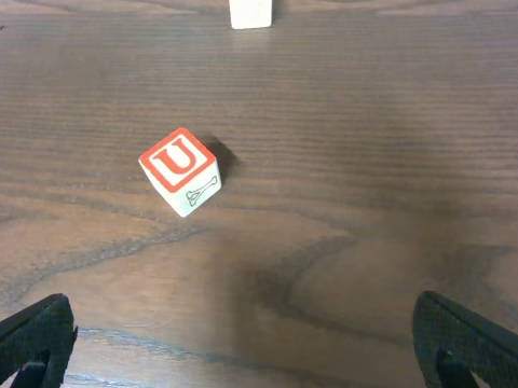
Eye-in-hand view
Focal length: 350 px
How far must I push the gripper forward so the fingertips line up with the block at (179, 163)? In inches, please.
3.8 in
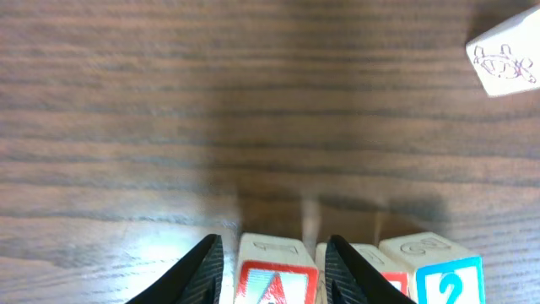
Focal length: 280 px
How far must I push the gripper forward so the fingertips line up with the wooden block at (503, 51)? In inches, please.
2.4 in
